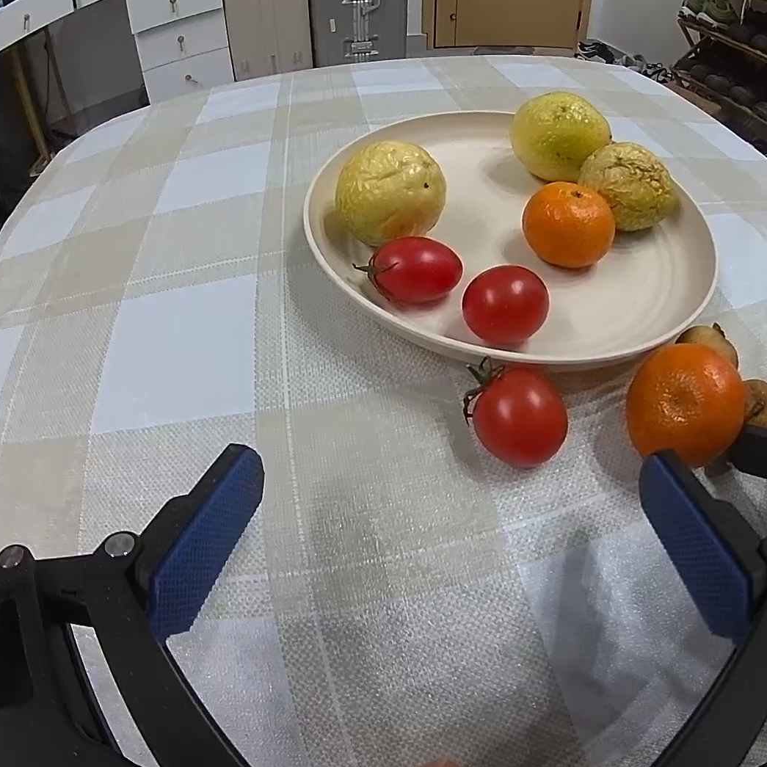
Q: Hey, how wide's the loose tomato?
(A) 4.0 cm
(B) 2.7 cm
(C) 1.8 cm
(D) 6.0 cm
A: (A) 4.0 cm
Q: Could you check which is nearer to the camera, the checked tablecloth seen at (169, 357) or the loose tomato?
(A) the checked tablecloth
(B) the loose tomato
A: (B) the loose tomato
